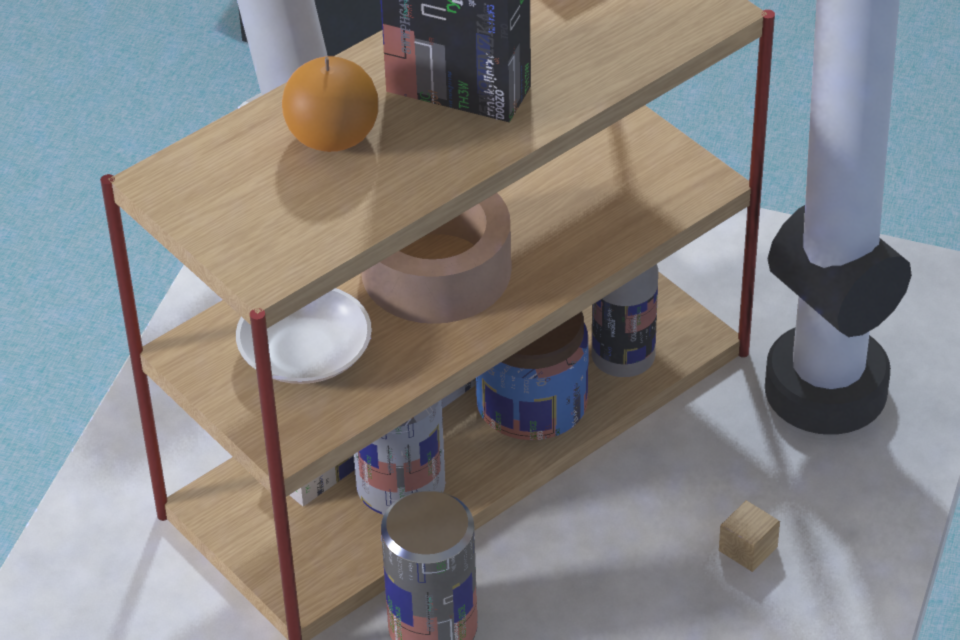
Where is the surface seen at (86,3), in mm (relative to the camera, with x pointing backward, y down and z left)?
(-3710, -447, 556)

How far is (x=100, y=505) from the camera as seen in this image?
2031 mm

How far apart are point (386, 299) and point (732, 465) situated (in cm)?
32.7

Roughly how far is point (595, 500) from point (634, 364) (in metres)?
0.123

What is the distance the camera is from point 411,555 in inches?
72.22

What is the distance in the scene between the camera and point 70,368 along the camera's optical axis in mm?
3214

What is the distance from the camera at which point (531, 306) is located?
6.273 ft

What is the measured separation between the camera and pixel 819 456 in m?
2.050

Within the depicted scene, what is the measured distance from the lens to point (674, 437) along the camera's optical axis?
2.067 meters

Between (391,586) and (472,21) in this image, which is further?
(391,586)

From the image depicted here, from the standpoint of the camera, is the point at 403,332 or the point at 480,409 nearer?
the point at 403,332

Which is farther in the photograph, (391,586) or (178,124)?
(178,124)

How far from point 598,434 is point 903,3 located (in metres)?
1.781

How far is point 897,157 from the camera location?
3.450 m

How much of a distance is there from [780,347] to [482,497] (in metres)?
0.275

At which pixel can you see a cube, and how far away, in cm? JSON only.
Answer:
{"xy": [749, 536], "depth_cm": 195.4}

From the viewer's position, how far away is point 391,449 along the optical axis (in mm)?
1930

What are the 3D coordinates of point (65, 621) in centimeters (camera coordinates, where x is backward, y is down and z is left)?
(-195.2, 22.4, 30.8)
